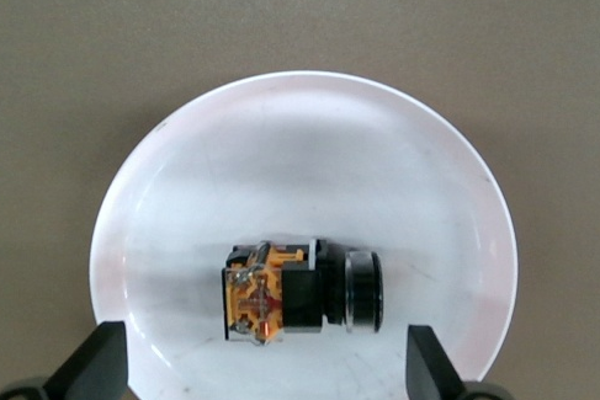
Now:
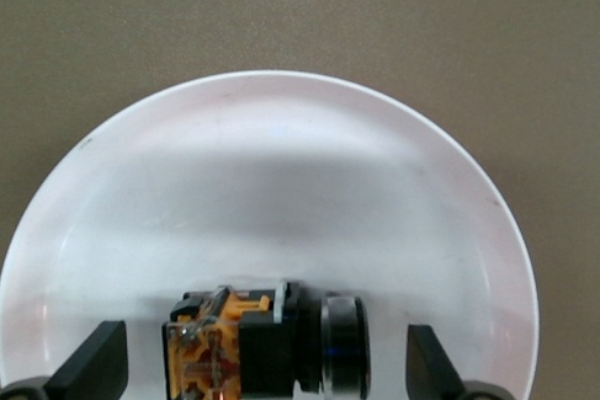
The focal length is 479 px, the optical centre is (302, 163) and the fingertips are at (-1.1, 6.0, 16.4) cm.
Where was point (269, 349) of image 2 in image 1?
[305, 290]
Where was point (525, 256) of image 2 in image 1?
[509, 224]
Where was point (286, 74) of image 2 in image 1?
[321, 74]
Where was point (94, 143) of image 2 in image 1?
[166, 127]
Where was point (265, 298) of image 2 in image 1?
[300, 251]
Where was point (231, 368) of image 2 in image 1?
[274, 304]
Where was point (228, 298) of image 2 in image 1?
[269, 251]
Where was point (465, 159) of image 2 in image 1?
[464, 145]
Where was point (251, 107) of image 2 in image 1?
[291, 98]
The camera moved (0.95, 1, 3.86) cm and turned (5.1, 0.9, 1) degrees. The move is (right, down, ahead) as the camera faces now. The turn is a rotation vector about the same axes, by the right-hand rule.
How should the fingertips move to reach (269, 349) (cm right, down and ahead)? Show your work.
Match in image 1: (305, 290)
Lens distortion: small
Without the rotation = (305, 290) rotated by (-5.1, -0.9, -1) degrees = (300, 337)
Disparity in x = 300 - 269 = 31 px
Pixels from centre = 300 - 302 = -2 px
Depth = (focal length * move right - pixels from centre * move ahead) / disparity = (479 * 0.95 - (-2) * 3.86) / 31 = (455.05 - (-7.72)) / 31 = 462.77 / 31 = 14.9 cm
Right of the camera = (x - centre x) * depth / focal length = (269 - 302) * 14.9 / 479 = -1.0 cm
Down from the camera = (y - centre y) * depth / focal length = (349 - 163) * 14.9 / 479 = 5.8 cm
From the fingertips = (right, down, depth) - fingertips = (-1.0, 5.8, 14.9) - (-1.1, 6.0, 16.4) = (0.1, -0.2, -1.5) cm
If I closed now, would that point be between the fingertips? yes
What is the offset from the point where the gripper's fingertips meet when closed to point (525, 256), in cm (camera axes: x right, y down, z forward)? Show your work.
Match in image 1: (509, 224)
Lens distortion: small
Without the rotation = (509, 224) rotated by (-5.1, -0.9, -1) degrees = (505, 264)
Disparity in x = 505 - 525 = -20 px
Pixels from centre = 505 - 302 = 203 px
Depth = (focal length * move right - pixels from centre * move ahead) / disparity = (479 * 0.95 - 203 * 3.86) / (-20) = (455.05 - 783.58) / (-20) = -328.53 / (-20) = 16.4 cm
Right of the camera = (x - centre x) * depth / focal length = (525 - 302) * 16.4 / 479 = 7.6 cm
Down from the camera = (y - centre y) * depth / focal length = (256 - 163) * 16.4 / 479 = 3.2 cm
From the fingertips = (right, down, depth) - fingertips = (7.6, 3.2, 16.4) - (-1.1, 6.0, 16.4) = (8.7, -2.8, 0.0) cm
If I closed now, would that point be between the fingertips? no
